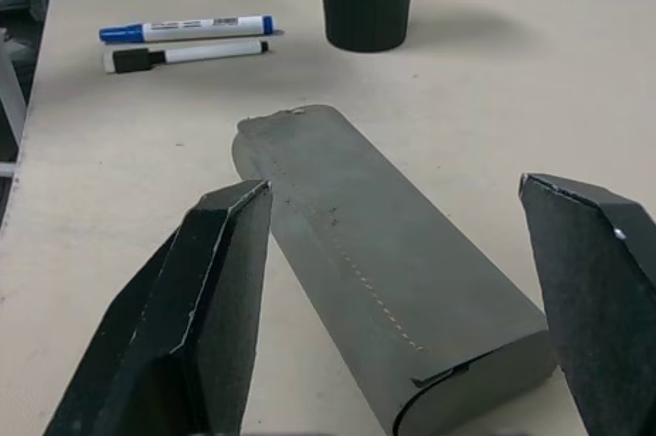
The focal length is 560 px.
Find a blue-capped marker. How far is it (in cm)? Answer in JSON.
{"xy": [247, 26], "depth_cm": 39.9}
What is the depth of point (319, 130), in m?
0.238
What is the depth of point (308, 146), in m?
0.228
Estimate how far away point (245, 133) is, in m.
0.242
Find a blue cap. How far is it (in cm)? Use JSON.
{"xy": [131, 33], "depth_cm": 39.1}
